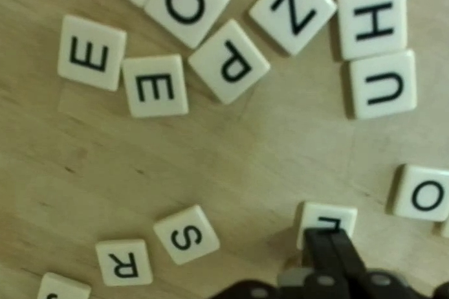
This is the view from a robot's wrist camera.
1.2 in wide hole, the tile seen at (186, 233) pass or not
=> Yep
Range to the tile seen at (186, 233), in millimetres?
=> Approximately 172 mm
